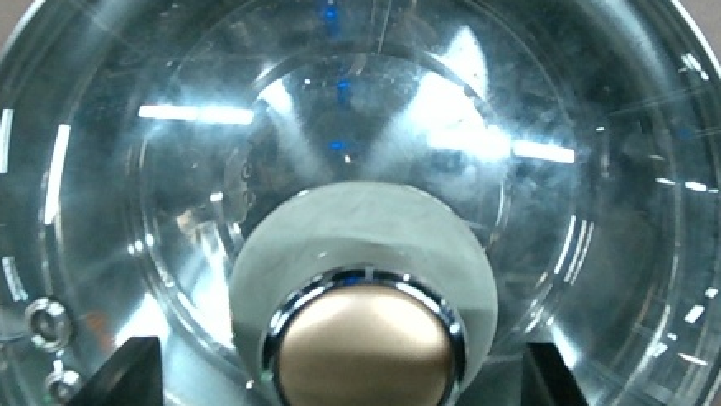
- delta to the lid seen at 309,22 (gripper frame) (inches; positive means left and down and forward): (0.6, -3.8, 2.3)
